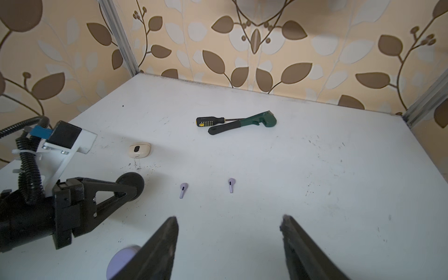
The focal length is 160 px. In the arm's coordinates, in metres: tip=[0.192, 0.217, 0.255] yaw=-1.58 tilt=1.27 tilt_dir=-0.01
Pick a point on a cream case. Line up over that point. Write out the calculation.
Cream case: pixel (139, 150)
Spot straight below the gripper: below the image
Gap right in the image ~ -0.237 m
Gap up in the image ~ 0.248 m
Image right, in the arm's axes = (cos(yaw), sin(yaw)) = (cos(-1.58), sin(-1.58)) = (-0.009, -1.000)
Image up, in the arm's axes = (-sin(yaw), cos(yaw)) = (1.000, -0.009)
Move = gap right * image right + gap up * image up = -0.237 * (-0.009, -1.000) + 0.248 * (1.000, -0.009) = (0.250, 0.235) m
Goal = tip + move = (0.192, 0.217) + (0.250, 0.235) = (0.442, 0.452) m
Length of the move = sqrt(0.250**2 + 0.235**2) = 0.343 m
Lined up before the move (within 0.02 m)? 0.343 >= 0.02, so no
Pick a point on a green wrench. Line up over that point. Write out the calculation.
Green wrench: pixel (243, 122)
Spot straight below the gripper: below the image
Gap right in the image ~ 0.051 m
Gap up in the image ~ 0.361 m
Image right, in the arm's axes = (cos(yaw), sin(yaw)) = (cos(-1.58), sin(-1.58)) = (-0.009, -1.000)
Image up, in the arm's axes = (-sin(yaw), cos(yaw)) = (1.000, -0.009)
Move = gap right * image right + gap up * image up = 0.051 * (-0.009, -1.000) + 0.361 * (1.000, -0.009) = (0.361, -0.054) m
Goal = tip + move = (0.192, 0.217) + (0.361, -0.054) = (0.553, 0.163) m
Length of the move = sqrt(0.361**2 + (-0.054)**2) = 0.365 m
Lined up before the move (within 0.02 m)? 0.365 >= 0.02, so no
